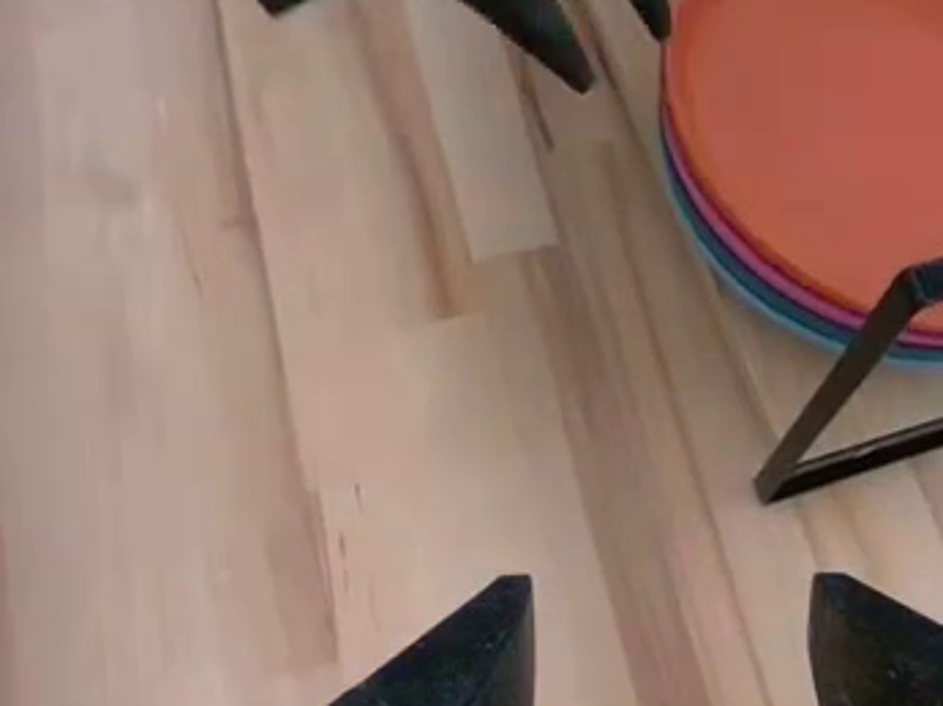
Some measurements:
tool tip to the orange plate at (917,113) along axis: 29 centimetres
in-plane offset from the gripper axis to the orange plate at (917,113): right by 12 centimetres and up by 6 centimetres
